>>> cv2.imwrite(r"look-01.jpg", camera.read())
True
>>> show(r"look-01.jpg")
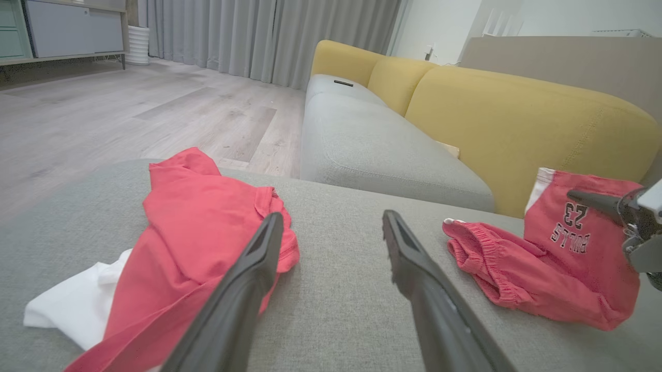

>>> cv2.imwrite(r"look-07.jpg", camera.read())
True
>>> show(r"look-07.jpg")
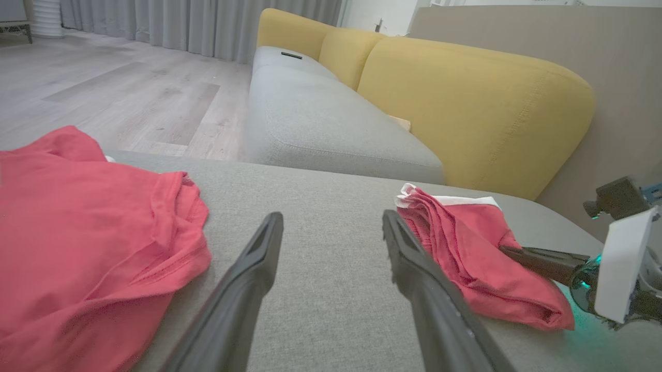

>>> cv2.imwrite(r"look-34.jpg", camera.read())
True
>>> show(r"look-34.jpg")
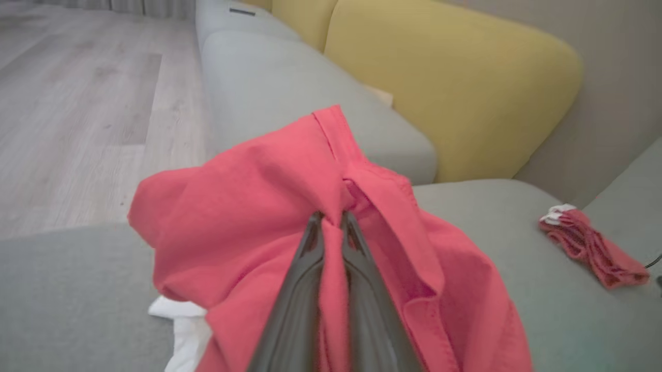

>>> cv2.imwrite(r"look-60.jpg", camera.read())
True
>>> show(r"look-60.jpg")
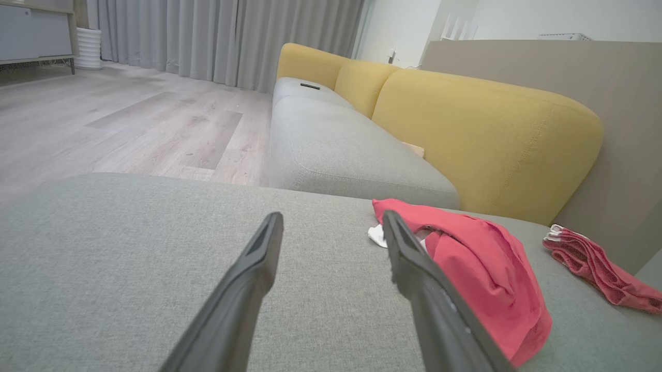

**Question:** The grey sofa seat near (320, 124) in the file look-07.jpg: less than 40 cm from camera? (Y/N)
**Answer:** N.

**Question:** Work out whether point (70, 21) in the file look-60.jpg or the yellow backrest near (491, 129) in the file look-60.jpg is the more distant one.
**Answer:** point (70, 21) in the file look-60.jpg

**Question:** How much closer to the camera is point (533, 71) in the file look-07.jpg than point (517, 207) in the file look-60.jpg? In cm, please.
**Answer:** 13.2

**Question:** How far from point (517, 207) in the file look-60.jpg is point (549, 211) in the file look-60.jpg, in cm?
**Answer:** 14.1

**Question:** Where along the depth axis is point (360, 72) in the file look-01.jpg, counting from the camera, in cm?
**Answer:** 268.0

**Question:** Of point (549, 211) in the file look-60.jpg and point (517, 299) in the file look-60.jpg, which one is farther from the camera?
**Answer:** point (549, 211) in the file look-60.jpg

